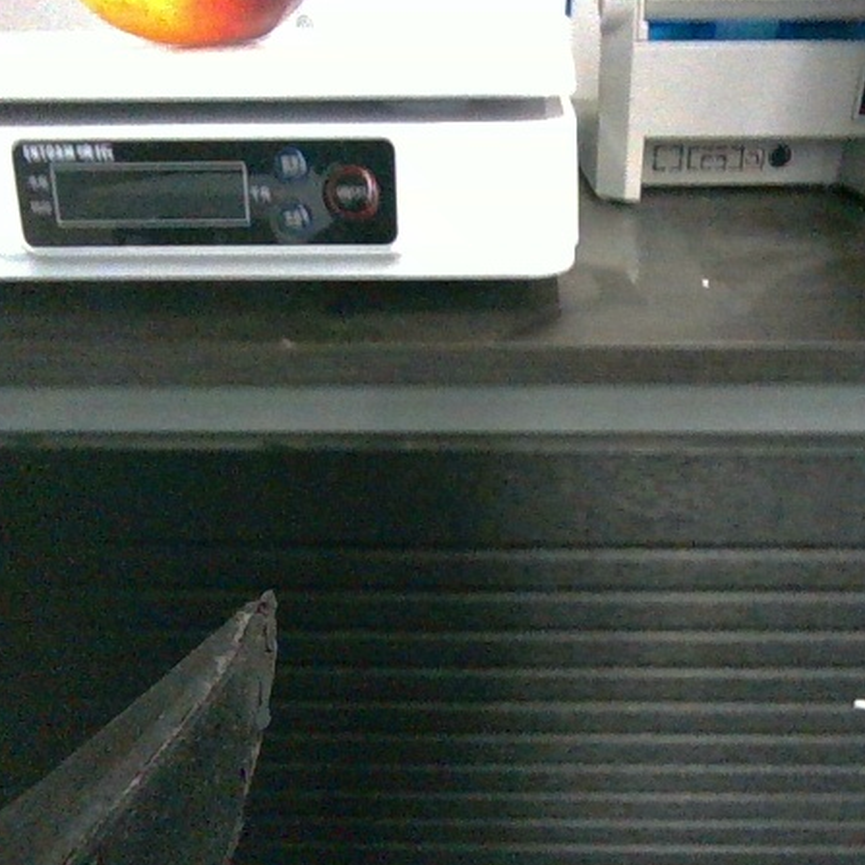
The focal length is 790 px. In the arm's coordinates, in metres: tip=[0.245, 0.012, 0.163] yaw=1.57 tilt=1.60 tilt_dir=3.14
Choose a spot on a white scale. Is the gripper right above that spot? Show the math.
White scale: pixel (461, 161)
Spot straight below the gripper: (569, 834)
Gap right in the image ≈ -0.030 m
Gap up in the image ≈ 0.208 m
Image right, in the arm's axes = (cos(yaw), sin(yaw)) = (cos(1.57), sin(1.57)) = (0.001, 1.000)
Image up, in the arm's axes = (-sin(yaw), cos(yaw)) = (-1.000, 0.001)
Move = gap right × image right + gap up × image up = -0.030 × (0.001, 1.000) + 0.208 × (-1.000, 0.001) = (-0.208, -0.030) m
Target = tip + move = (0.245, 0.012) + (-0.208, -0.030) = (0.037, -0.018) m
Length of the move = √((-0.208)² + (-0.030)²) = 0.210 m
Lined up (within 0.02 m)? 0.210 ≥ 0.02, so no
